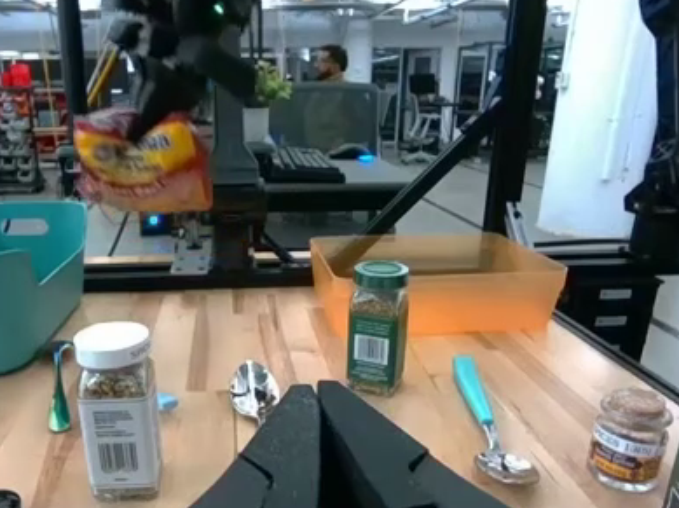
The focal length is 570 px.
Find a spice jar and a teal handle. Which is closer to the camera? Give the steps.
Spice jar: pixel (112, 343), depth: about 33.0 cm
Teal handle: pixel (466, 374), depth: about 48.3 cm
Compare the depths: 33.0 < 48.3
Answer: spice jar
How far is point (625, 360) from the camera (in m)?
0.533
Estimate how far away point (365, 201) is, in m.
1.225
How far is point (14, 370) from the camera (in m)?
0.532
